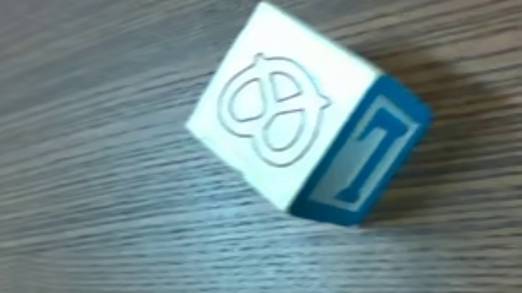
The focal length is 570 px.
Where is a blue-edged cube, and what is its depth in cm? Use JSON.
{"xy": [309, 119], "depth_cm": 9.9}
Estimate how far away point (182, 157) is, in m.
0.154
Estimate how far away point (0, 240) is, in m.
0.192
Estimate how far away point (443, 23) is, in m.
0.121
